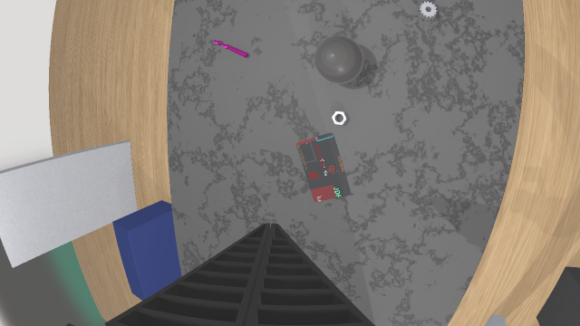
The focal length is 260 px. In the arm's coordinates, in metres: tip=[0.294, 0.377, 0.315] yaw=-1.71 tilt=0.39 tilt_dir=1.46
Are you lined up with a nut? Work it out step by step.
Nut: pixel (335, 119)
Spot straight below the gripper: (354, 148)
Gap right in the picture ≈ -0.024 m
Gap up in the picture ≈ 0.035 m
Picture right, in the arm's axes = (cos(yaw), sin(yaw)) = (cos(-1.71), sin(-1.71)) = (-0.139, -0.990)
Picture up, in the arm's axes = (-sin(yaw), cos(yaw)) = (0.990, -0.139)
Move = gap right × picture right + gap up × picture up = -0.024 × (-0.139, -0.990) + 0.035 × (0.990, -0.139) = (0.038, 0.019) m
New position = tip + move = (0.294, 0.377) + (0.038, 0.019) = (0.332, 0.396) m
Length of the move = √(0.038² + 0.019²) = 0.042 m
Lined up (within 0.02 m)? 0.042 ≥ 0.02, so no
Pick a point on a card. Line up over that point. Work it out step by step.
Card: pixel (323, 167)
Spot straight below the gripper: (354, 148)
Gap right in the picture ≈ -0.039 m
Gap up in the picture ≈ -0.030 m
Picture right, in the arm's axes = (cos(yaw), sin(yaw)) = (cos(-1.71), sin(-1.71)) = (-0.139, -0.990)
Picture up, in the arm's axes = (-sin(yaw), cos(yaw)) = (0.990, -0.139)
Move = gap right × picture right + gap up × picture up = -0.039 × (-0.139, -0.990) + (-0.030) × (0.990, -0.139) = (-0.024, 0.043) m
New position = tip + move = (0.294, 0.377) + (-0.024, 0.043) = (0.270, 0.420) m
Length of the move = √((-0.024)² + 0.043²) = 0.049 m
Lined up before moving (within 0.02 m)? 0.049 ≥ 0.02, so no
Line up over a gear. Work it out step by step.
Gear: pixel (428, 14)
Spot straight below the gripper: (354, 148)
Gap right in the picture ≈ 0.089 m
Gap up in the picture ≈ 0.168 m
Picture right, in the arm's axes = (cos(yaw), sin(yaw)) = (cos(-1.71), sin(-1.71)) = (-0.139, -0.990)
Picture up, in the arm's axes = (-sin(yaw), cos(yaw)) = (0.990, -0.139)
Move = gap right × picture right + gap up × picture up = 0.089 × (-0.139, -0.990) + 0.168 × (0.990, -0.139) = (0.154, -0.111) m
New position = tip + move = (0.294, 0.377) + (0.154, -0.111) = (0.448, 0.266) m
Length of the move = √(0.154² + (-0.111)²) = 0.190 m
Lined up before moving (within 0.02 m)? 0.190 ≥ 0.02, so no
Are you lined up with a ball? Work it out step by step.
Ball: pixel (338, 59)
Spot straight below the gripper: (354, 148)
Gap right in the picture ≈ -0.010 m
Gap up in the picture ≈ 0.103 m
Picture right, in the arm's axes = (cos(yaw), sin(yaw)) = (cos(-1.71), sin(-1.71)) = (-0.139, -0.990)
Picture up, in the arm's axes = (-sin(yaw), cos(yaw)) = (0.990, -0.139)
Move = gap right × picture right + gap up × picture up = -0.010 × (-0.139, -0.990) + 0.103 × (0.990, -0.139) = (0.103, -0.004) m
New position = tip + move = (0.294, 0.377) + (0.103, -0.004) = (0.397, 0.373) m
Length of the move = √(0.103² + (-0.004)²) = 0.103 m
Lined up (within 0.02 m)? 0.103 ≥ 0.02, so no
